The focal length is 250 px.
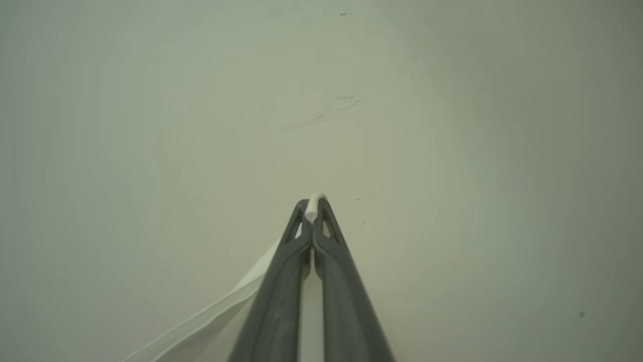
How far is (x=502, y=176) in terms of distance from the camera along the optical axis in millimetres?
263

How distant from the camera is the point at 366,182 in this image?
27.4 centimetres

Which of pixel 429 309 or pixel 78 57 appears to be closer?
pixel 429 309

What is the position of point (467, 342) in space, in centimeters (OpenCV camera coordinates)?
(14.5, 14.3, 24.0)

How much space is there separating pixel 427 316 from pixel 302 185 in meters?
0.191

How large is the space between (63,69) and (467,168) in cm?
52.8

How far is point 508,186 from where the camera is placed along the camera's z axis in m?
0.260

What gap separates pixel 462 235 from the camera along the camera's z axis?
0.259 m

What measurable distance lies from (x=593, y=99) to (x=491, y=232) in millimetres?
194

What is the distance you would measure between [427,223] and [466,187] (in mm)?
59

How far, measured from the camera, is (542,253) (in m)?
0.243

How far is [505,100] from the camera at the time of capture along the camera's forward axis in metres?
0.271

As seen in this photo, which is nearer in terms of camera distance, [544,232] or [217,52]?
[544,232]

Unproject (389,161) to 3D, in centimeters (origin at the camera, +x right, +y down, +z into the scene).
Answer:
(7.5, -4.3, 27.5)

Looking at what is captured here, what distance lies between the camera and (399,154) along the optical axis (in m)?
0.275

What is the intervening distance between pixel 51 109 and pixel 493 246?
22.20 inches

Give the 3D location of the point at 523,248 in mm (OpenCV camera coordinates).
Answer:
(206, 50, 247)

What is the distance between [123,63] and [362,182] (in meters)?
0.345

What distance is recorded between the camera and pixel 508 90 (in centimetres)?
27.2

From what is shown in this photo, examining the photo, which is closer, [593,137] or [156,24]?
[593,137]

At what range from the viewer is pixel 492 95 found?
27.3 centimetres
